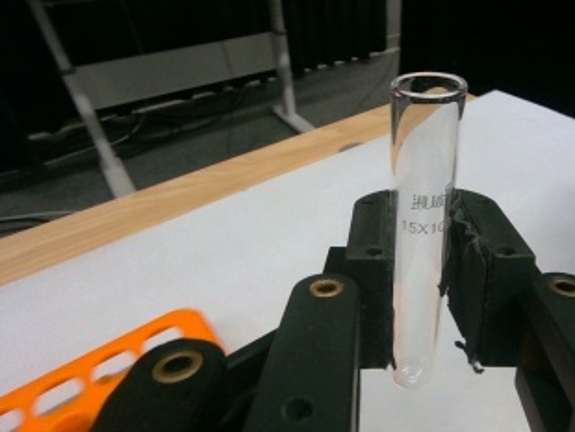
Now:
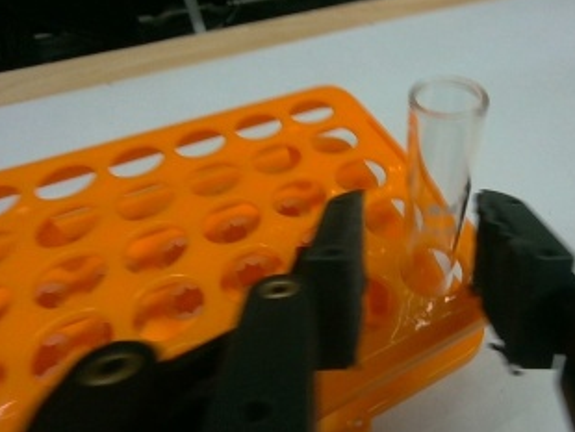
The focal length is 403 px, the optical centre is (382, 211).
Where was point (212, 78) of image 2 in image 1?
[90, 272]
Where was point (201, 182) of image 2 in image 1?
out of view
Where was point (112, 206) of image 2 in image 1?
out of view
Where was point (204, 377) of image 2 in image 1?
on the gripper
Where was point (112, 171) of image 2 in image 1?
out of view
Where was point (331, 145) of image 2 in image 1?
hidden
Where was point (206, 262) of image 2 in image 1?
out of view
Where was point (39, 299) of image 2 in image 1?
out of view
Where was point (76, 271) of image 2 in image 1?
out of view
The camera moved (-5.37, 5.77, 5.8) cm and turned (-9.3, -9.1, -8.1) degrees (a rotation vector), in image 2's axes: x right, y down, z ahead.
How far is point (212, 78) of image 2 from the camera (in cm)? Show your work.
Match in image 1: (90, 272)
Lens distortion: small
With the camera's turn undone = (90, 272) rotated by (9.3, 9.1, 8.1) degrees = (178, 170)
Disparity in y = 170 - 78 = 92 px
Pixels from centre = 170 - 211 = -41 px
Depth = (focal length · move down - pixels from centre · move ahead) / disparity = (403 · 5.77 - (-41) · 5.8) / 92 = (2325.31 - (-237.8)) / 92 = 2563.11 / 92 = 27.9 cm
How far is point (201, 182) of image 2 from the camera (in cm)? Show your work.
Match in image 1: out of view, so can't triangulate
Estimated depth ≈ 13.9 cm
